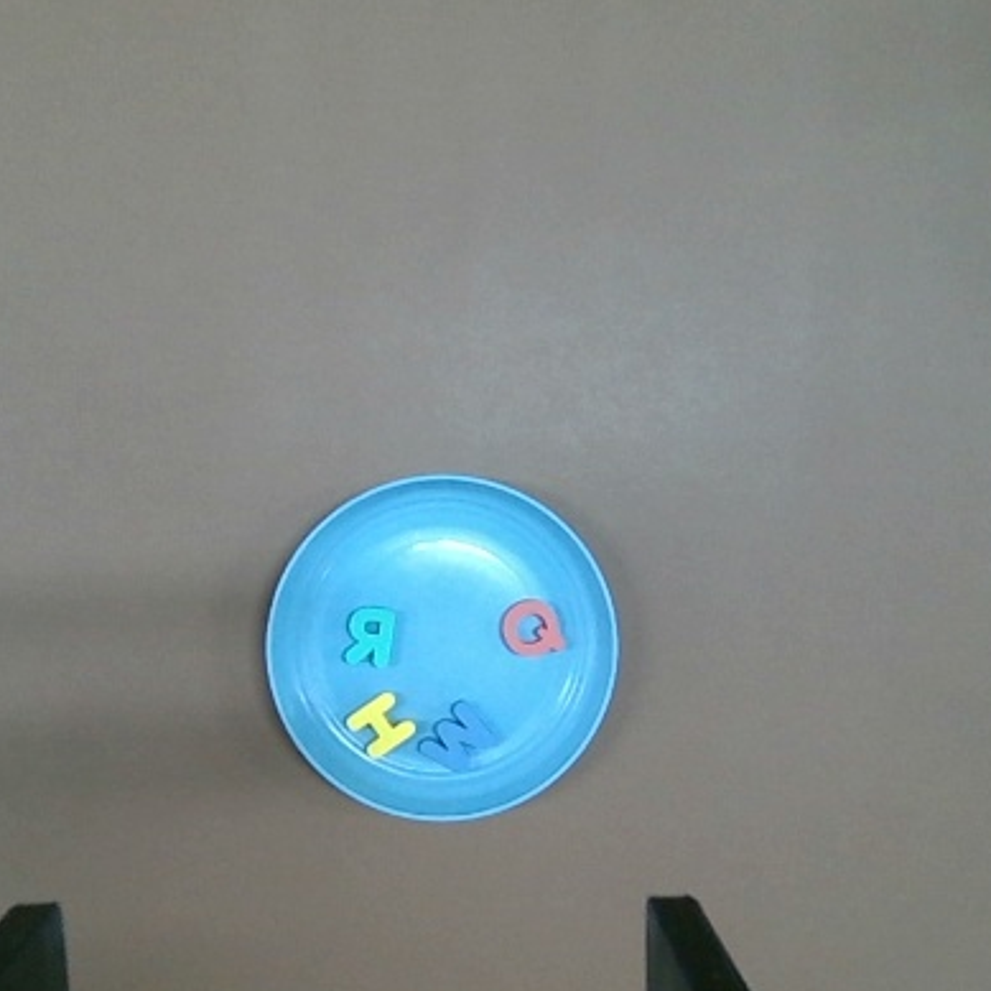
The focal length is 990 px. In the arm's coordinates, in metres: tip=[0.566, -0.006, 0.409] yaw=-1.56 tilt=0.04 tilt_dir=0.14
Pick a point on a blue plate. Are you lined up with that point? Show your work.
Blue plate: at (444, 615)
Going straight down, the gripper lands at: (402, 605)
Error right in the image ~ 0.024 m
Error up in the image ~ -0.005 m
Image right, in the arm's axes = (cos(yaw), sin(yaw)) = (cos(-1.56), sin(-1.56)) = (0.011, -1.000)
Image up, in the arm's axes = (-sin(yaw), cos(yaw)) = (1.000, 0.011)
Move = error right * image right + error up * image up = 0.024 * (0.011, -1.000) + (-0.005) * (1.000, 0.011) = (-0.005, -0.024) m
Goal = tip + move = (0.566, -0.006) + (-0.005, -0.024) = (0.561, -0.030) m
Distance to move = sqrt((-0.005)**2 + (-0.024)**2) = 0.025 m
Lined up (within 0.02 m)? 0.025 >= 0.02, so no
